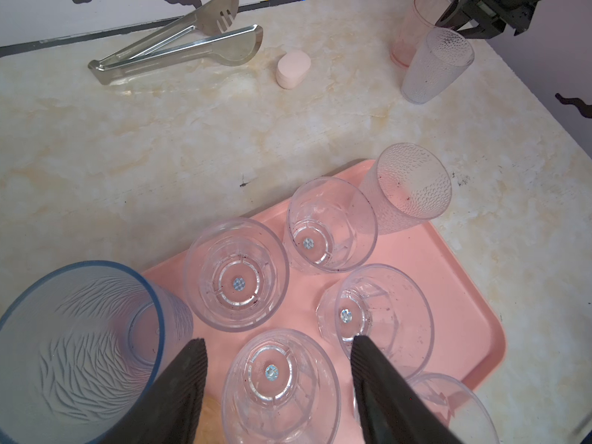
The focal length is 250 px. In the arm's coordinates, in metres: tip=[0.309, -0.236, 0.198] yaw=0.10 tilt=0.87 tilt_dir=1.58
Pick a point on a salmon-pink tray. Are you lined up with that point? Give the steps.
Salmon-pink tray: pixel (456, 292)
Spot straight below the gripper: (255, 335)
Gap right in the picture ≈ 0.249 m
Gap up in the picture ≈ 0.040 m
Picture right, in the arm's axes = (cos(yaw), sin(yaw)) = (cos(0.10), sin(0.10)) = (0.995, 0.100)
Picture up, in the arm's axes = (-sin(yaw), cos(yaw)) = (-0.100, 0.995)
Move = gap right × picture right + gap up × picture up = 0.249 × (0.995, 0.100) + 0.040 × (-0.100, 0.995) = (0.244, 0.065) m
Goal = tip + move = (0.309, -0.236) + (0.244, 0.065) = (0.553, -0.171) m
Distance to move = √(0.244² + 0.065²) = 0.253 m
Lined up (within 0.02 m)? 0.253 ≥ 0.02, so no
